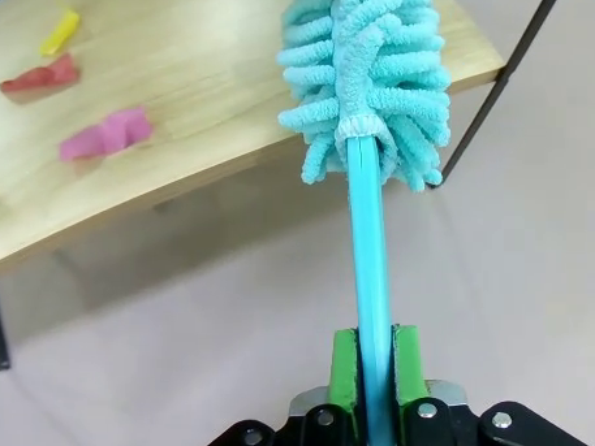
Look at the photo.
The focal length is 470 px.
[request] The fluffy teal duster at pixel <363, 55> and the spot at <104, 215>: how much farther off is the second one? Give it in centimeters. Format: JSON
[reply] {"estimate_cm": 7.1}
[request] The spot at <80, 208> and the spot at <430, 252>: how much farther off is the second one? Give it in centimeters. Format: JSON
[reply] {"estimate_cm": 16.8}
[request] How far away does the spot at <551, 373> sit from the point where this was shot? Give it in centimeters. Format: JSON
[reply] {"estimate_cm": 33.5}
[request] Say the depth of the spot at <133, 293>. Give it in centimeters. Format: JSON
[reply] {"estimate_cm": 35.4}
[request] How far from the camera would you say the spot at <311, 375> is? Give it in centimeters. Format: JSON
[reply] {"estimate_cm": 33.4}
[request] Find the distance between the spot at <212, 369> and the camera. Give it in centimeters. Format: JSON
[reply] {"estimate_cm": 33.4}
